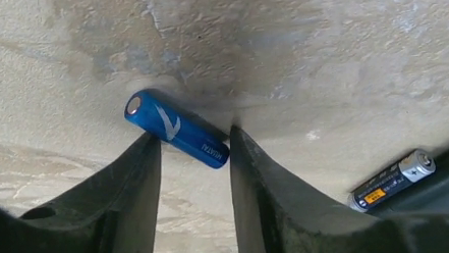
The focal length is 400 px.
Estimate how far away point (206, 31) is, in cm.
11.0
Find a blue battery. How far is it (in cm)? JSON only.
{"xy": [152, 112], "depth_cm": 12.9}
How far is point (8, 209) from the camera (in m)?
0.196
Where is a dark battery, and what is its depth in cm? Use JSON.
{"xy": [416, 165], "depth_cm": 15.6}
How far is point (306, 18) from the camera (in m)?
0.107
